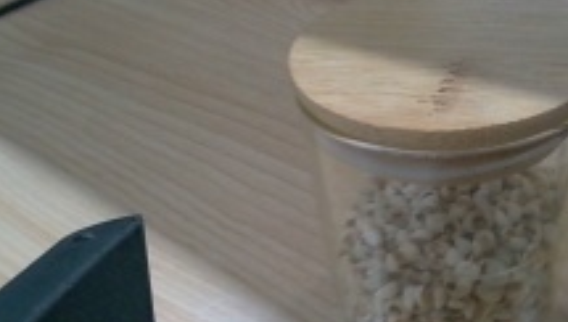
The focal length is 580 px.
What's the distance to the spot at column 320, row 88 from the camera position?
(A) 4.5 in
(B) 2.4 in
A
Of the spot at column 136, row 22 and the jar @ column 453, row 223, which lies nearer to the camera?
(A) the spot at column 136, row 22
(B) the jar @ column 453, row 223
B
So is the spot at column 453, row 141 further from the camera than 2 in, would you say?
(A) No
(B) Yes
B
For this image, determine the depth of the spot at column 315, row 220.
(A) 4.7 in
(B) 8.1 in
B
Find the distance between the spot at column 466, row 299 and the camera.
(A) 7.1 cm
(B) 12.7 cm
B
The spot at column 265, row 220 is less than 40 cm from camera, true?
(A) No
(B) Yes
B
